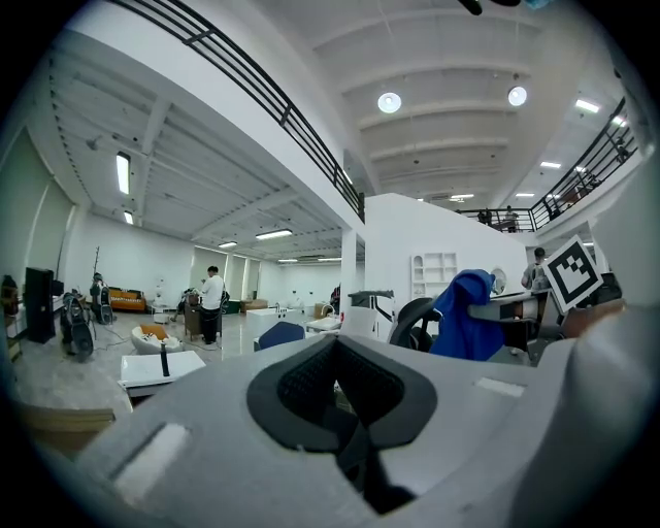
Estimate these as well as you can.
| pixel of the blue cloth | column 463, row 314 |
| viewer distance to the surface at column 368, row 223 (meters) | 4.10 |
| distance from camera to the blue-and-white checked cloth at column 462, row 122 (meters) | Blue-and-white checked cloth not visible |
